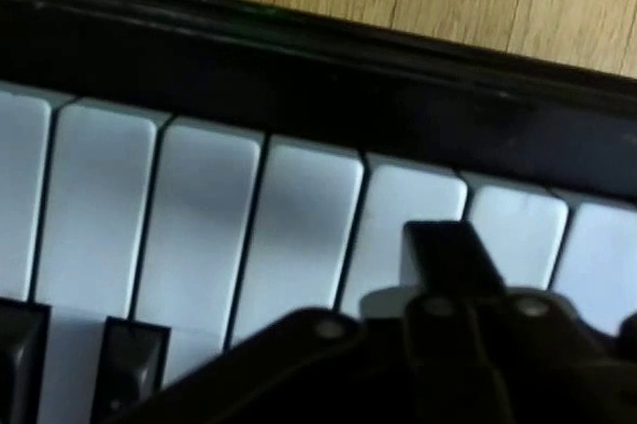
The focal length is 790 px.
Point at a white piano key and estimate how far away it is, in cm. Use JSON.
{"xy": [211, 154], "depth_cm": 17.7}
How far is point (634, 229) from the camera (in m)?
0.181
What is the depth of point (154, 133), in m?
0.176
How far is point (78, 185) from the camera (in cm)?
17.9
